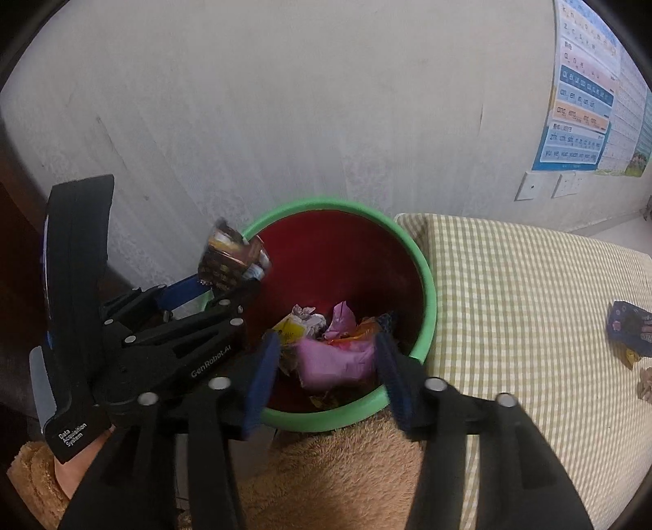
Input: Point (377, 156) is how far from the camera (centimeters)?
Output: 37.1
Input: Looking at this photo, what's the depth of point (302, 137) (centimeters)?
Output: 32.7
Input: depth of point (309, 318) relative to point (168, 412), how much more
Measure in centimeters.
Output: 30.8
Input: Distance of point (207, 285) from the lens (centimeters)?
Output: 18.8
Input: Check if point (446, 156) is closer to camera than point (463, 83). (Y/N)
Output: N.
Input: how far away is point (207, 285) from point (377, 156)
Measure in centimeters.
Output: 32.7
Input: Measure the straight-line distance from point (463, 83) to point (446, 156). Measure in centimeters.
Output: 14.7
